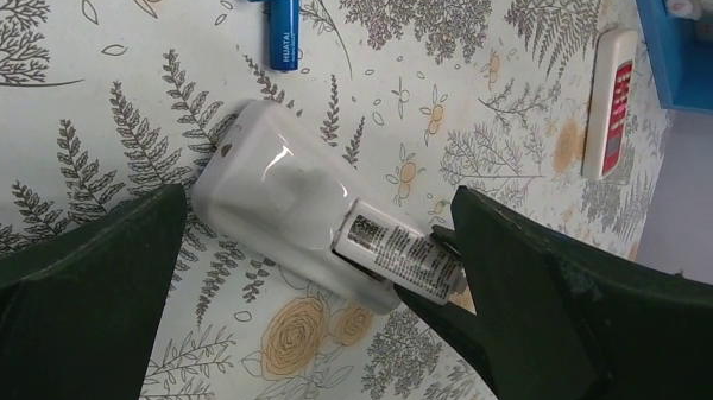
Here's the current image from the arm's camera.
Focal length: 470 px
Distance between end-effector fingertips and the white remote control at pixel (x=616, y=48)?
35 centimetres
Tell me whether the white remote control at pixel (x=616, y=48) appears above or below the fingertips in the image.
above
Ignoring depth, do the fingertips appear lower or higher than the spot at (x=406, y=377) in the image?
higher
